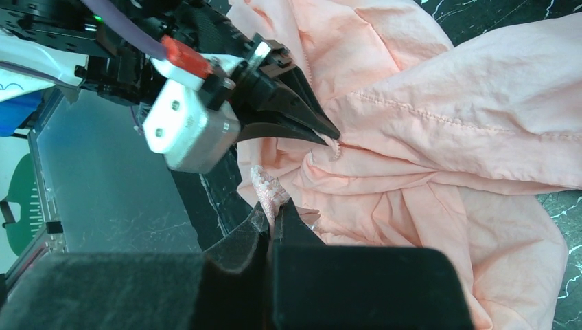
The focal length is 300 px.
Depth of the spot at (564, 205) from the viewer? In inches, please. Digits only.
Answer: 9.1
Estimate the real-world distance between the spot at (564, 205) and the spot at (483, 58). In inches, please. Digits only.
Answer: 5.4
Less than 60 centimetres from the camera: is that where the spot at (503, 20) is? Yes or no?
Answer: Yes
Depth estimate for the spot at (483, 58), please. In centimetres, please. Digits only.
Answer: 19.9
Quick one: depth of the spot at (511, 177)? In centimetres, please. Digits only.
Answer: 21.2
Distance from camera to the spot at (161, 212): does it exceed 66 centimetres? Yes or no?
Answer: No
